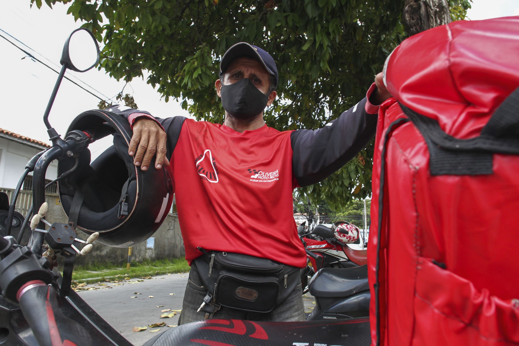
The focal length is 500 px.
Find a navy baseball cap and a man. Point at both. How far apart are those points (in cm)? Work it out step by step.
Navy baseball cap: pixel (250, 53), depth ≈ 170.0 cm
Man: pixel (247, 175), depth ≈ 155.7 cm
Gap in the image plane ≈ 41.5 cm
Depth gap = 170.0 - 155.7 = 14.3 cm
Distance = sqrt(gap in the image plane^2 + depth gap^2) = sqrt(41.5^2 + 14.3^2) = 43.9 cm
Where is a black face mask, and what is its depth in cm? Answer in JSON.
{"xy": [243, 99], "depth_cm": 171.3}
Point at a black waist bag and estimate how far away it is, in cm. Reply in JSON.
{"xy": [246, 280], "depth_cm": 142.7}
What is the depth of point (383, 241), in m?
0.954
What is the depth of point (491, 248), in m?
0.829
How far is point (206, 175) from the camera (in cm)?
157.4
